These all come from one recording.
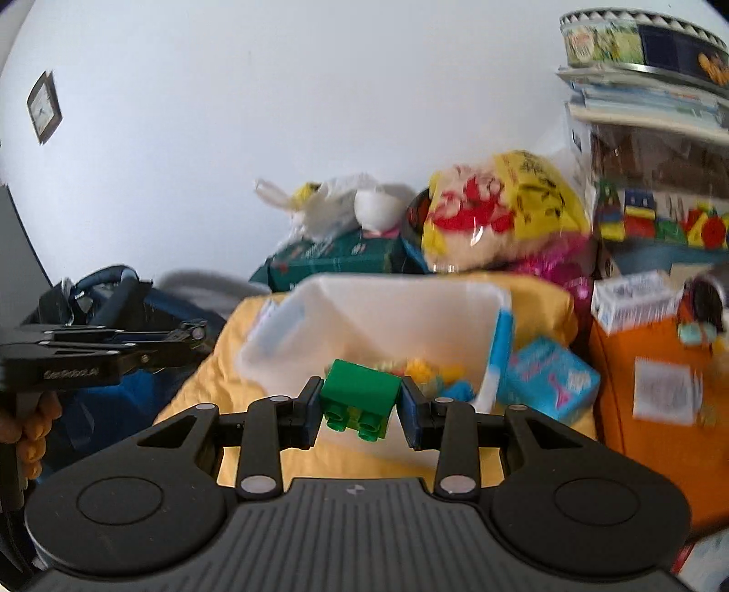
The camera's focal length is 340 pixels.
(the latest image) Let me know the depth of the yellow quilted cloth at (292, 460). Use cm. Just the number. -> 38.1
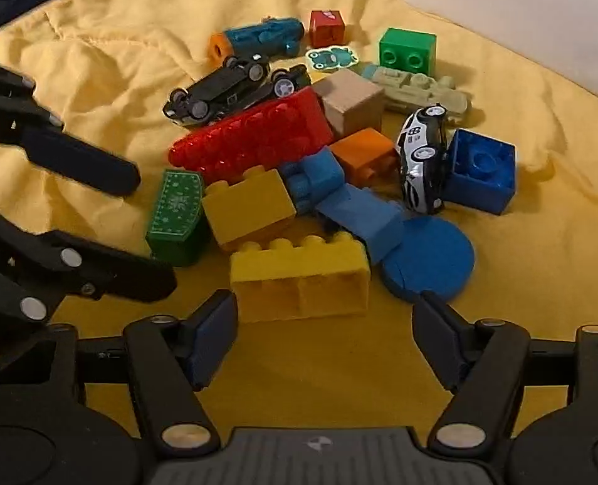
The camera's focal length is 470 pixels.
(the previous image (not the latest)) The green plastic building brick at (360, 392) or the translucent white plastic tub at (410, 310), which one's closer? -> green plastic building brick
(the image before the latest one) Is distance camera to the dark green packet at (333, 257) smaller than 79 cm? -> Yes
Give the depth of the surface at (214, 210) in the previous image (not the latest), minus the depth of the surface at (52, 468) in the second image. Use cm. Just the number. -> 81.6
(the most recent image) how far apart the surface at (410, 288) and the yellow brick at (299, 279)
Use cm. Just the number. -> 4.5
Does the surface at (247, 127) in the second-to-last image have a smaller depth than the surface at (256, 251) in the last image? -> No
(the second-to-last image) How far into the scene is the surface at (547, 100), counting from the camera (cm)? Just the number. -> 46.9
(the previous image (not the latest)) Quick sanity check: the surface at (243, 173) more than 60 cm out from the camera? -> Yes
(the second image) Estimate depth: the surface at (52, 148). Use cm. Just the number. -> 16.7
